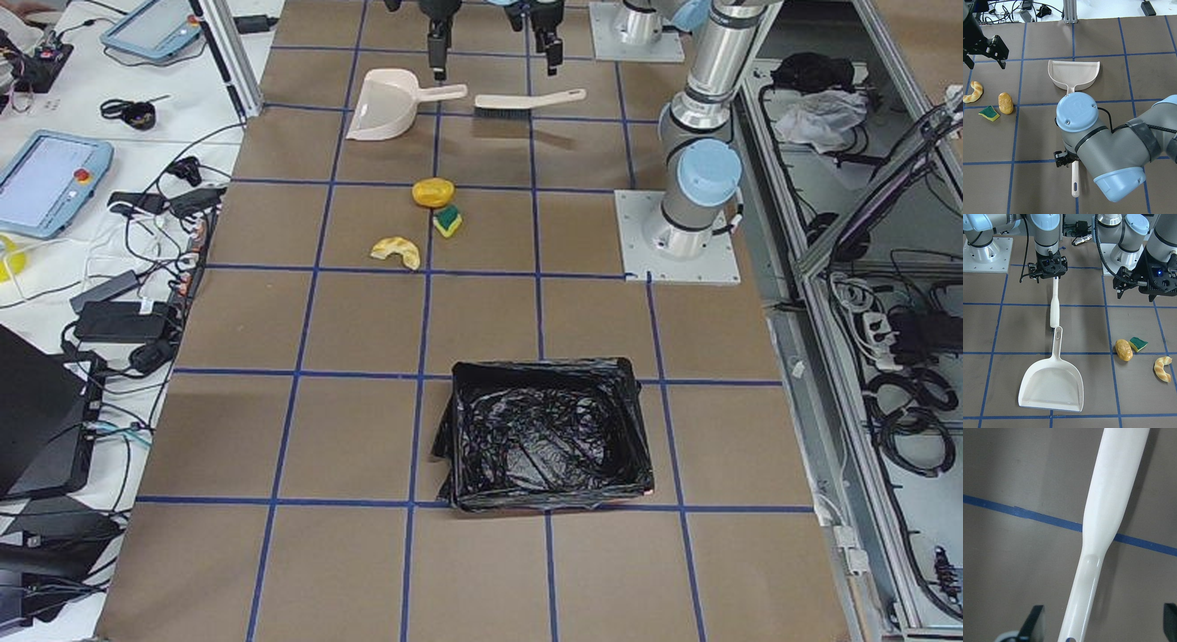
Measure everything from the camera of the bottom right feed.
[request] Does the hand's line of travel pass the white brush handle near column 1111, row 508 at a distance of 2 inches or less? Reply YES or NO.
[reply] NO
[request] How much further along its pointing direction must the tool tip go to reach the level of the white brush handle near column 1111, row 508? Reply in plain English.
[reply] The forward offset of the white brush handle near column 1111, row 508 from the gripper's fingertips along the gripper's axis is 3.8 centimetres.
